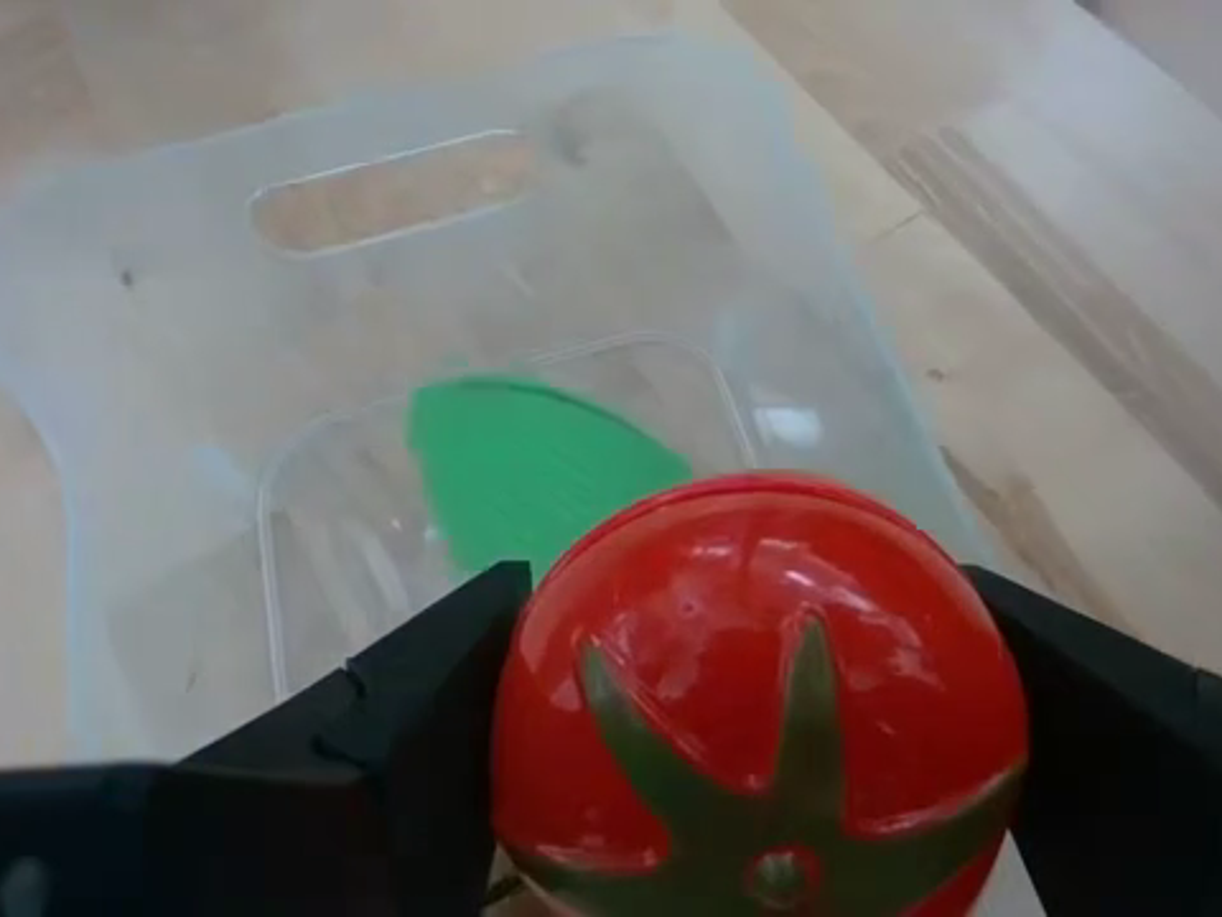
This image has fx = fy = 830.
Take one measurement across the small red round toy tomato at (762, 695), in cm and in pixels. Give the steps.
Physical size ≈ 4.7 cm
Edges: (500, 695), (1019, 695)
Apparent size = 1019 - 500 = 519 px
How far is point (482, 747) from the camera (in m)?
0.079
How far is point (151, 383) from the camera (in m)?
0.216
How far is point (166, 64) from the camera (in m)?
0.265
